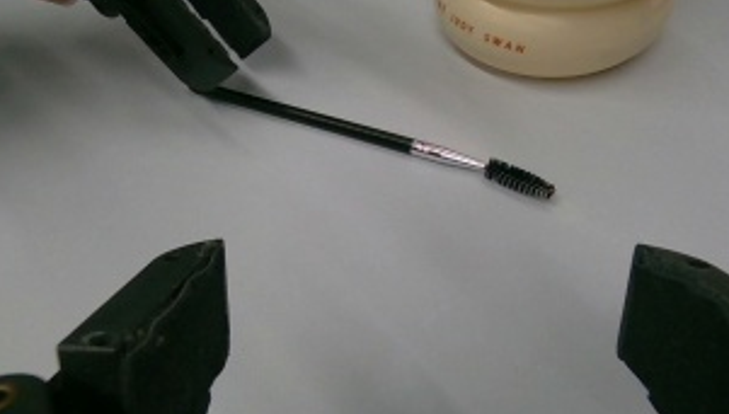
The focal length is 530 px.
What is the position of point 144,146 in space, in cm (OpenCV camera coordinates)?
(-9.6, -2.6, 23.2)

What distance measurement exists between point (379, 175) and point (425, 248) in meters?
0.04

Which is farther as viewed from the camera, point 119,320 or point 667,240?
point 667,240

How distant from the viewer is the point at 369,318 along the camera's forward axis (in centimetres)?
16.5

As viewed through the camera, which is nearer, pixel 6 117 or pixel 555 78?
pixel 555 78

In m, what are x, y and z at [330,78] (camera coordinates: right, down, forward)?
(-0.015, -0.058, 0.243)

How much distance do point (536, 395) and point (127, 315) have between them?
0.12 meters

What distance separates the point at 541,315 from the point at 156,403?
0.12 meters

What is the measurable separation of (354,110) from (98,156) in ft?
0.38

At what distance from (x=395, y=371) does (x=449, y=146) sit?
9.4 cm

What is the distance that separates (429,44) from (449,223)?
10.5 cm

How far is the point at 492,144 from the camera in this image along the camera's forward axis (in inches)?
8.06

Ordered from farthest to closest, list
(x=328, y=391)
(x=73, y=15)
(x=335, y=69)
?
(x=73, y=15) → (x=335, y=69) → (x=328, y=391)

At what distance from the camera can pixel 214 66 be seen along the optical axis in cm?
22.0

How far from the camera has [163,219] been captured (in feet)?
0.67

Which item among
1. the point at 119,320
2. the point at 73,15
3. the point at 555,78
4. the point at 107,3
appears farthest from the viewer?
the point at 73,15

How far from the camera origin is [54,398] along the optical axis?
63 millimetres

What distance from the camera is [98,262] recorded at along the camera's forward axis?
7.64 inches

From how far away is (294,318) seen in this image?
6.63 inches

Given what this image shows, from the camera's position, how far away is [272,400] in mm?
152

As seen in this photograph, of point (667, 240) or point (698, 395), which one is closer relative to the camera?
point (698, 395)

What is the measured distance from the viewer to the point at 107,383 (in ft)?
0.20

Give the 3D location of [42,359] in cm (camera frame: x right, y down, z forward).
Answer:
(-10.6, 5.0, 17.1)
